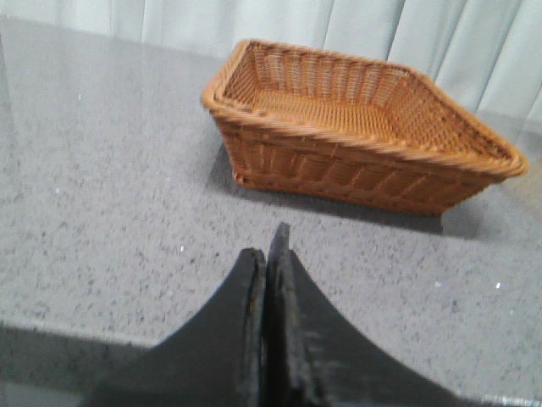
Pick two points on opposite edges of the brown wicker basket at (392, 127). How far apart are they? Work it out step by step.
Real span ≈ 23.4 cm
Opposite edges: (205, 106), (524, 156)
Span in the image = √((524 - 205)² + (156 - 106)²) = 323 px
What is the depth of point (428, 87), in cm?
49.4
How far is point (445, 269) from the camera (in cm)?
27.7
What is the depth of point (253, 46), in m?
0.56
